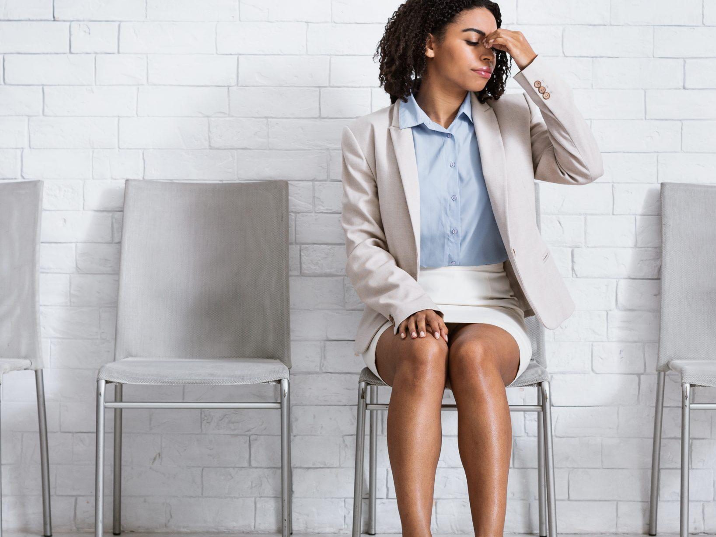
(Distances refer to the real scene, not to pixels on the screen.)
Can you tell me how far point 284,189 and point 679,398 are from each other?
3.74ft

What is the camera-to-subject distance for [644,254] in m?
2.33

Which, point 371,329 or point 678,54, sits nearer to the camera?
point 371,329

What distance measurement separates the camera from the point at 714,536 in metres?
2.30

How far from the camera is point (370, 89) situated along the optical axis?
2.34 meters

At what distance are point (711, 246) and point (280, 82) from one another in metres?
1.14

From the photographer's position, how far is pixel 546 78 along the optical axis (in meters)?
1.89

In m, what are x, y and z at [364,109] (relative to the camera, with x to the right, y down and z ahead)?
(0.02, -0.40, 2.34)

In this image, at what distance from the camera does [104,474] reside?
7.76ft

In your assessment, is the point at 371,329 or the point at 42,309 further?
the point at 42,309

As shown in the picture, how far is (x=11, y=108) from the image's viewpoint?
236cm

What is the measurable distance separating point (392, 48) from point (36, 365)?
111cm

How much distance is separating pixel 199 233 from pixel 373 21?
689mm

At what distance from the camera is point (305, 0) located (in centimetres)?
233

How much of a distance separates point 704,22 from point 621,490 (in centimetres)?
120

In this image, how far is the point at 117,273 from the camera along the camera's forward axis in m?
2.38

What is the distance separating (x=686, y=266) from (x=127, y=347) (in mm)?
1361

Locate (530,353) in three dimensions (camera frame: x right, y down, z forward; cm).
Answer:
(37, 18, 195)

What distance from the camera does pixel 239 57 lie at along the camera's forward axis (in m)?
2.34

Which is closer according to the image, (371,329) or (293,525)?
(371,329)

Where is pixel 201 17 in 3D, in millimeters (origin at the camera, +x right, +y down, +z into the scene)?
(-397, -636, 2338)
